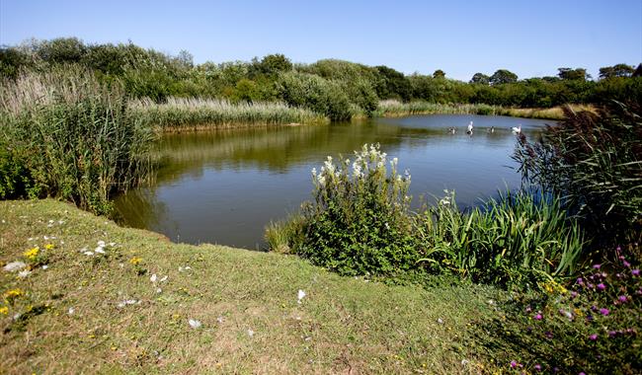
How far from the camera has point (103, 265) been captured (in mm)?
4418

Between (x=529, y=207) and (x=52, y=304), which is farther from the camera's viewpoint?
(x=529, y=207)

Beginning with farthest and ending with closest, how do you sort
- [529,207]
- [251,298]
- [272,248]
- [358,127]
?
[358,127], [272,248], [529,207], [251,298]

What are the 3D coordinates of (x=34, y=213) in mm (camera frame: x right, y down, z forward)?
(-5065, 462, 6125)

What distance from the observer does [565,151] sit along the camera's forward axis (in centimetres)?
615

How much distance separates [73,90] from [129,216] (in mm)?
3534

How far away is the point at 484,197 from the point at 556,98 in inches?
2110

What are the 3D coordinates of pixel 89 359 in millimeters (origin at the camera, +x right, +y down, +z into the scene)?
(-1971, 1467, 2953)

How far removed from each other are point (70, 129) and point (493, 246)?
361 inches

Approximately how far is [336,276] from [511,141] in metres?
23.4

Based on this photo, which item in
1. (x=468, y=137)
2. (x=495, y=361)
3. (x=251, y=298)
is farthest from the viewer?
(x=468, y=137)

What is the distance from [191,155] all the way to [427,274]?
13.7m

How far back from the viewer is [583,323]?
3.47m

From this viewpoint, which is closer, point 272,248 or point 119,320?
point 119,320

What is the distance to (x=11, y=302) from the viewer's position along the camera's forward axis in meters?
3.46

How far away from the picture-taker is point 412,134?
83.8 ft

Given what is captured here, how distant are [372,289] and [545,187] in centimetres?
502

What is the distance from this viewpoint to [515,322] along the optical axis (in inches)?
148

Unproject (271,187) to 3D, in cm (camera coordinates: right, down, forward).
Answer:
(-156, 2, 1082)

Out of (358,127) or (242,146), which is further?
(358,127)

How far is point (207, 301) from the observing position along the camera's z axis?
13.2 ft

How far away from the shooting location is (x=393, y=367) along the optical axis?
3.15m

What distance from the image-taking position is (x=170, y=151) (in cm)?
1675
